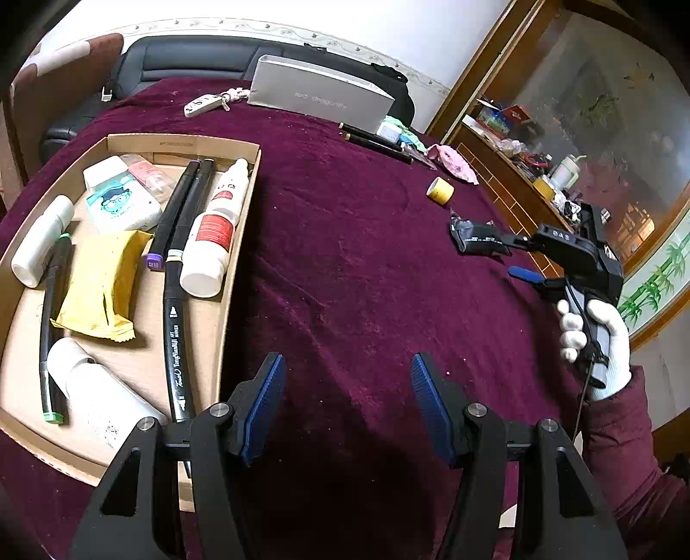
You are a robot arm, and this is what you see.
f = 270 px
I'd like the distance from the camera to the box near (242,216).
about 179 mm
From where this photo was taken, how far away is point (437,471)?
about 152 mm
Check whether the distance from the camera to point (238,415) is below 60 mm.
no
How far does the camera sit from point (226,317)?
about 128 mm
In the actual world, point (171,247) is how far from point (437,471)?
about 251 mm
Which is farther away in this picture, point (478,119) or point (402,144)?
point (478,119)
